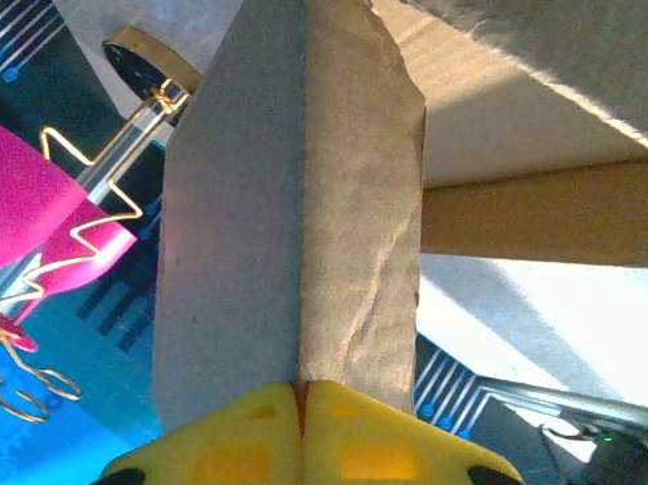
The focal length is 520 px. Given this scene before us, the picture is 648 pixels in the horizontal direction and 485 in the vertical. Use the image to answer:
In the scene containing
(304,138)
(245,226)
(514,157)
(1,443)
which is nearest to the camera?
(304,138)

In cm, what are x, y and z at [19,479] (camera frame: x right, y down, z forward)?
(-46.3, 36.0, 77.7)

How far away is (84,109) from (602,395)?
28.79 inches

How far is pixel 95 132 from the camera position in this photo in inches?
31.05

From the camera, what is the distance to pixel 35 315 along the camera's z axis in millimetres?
817

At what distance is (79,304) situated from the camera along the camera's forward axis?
32.67 inches

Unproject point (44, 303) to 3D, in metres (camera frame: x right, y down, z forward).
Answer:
(-0.453, 0.099, 0.822)

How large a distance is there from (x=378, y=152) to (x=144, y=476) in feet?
0.252

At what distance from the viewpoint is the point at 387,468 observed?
7.3cm

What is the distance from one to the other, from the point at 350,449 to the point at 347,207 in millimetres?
47

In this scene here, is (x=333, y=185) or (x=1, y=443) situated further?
(x=1, y=443)

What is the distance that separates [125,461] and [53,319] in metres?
0.865

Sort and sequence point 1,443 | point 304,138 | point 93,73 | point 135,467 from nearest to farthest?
point 135,467 → point 304,138 → point 93,73 → point 1,443

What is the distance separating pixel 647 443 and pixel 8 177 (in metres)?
0.635

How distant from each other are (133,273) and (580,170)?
766 mm

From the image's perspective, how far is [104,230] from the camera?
0.548 meters

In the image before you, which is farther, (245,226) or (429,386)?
(429,386)

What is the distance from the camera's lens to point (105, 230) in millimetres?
550

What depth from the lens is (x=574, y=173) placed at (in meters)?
0.218

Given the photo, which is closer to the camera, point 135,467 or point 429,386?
point 135,467

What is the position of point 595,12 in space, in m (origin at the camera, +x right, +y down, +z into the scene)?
(0.049, -0.042, 0.094)

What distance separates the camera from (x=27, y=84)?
0.577 m

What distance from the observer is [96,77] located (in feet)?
2.270
